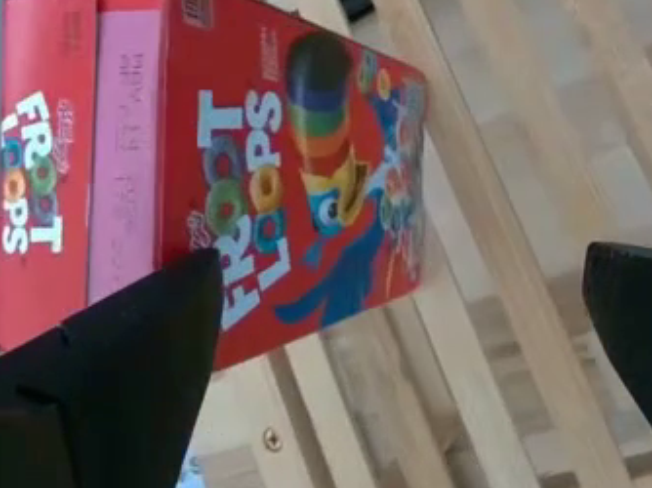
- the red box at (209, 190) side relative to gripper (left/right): left
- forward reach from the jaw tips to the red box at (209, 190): 0.8 cm
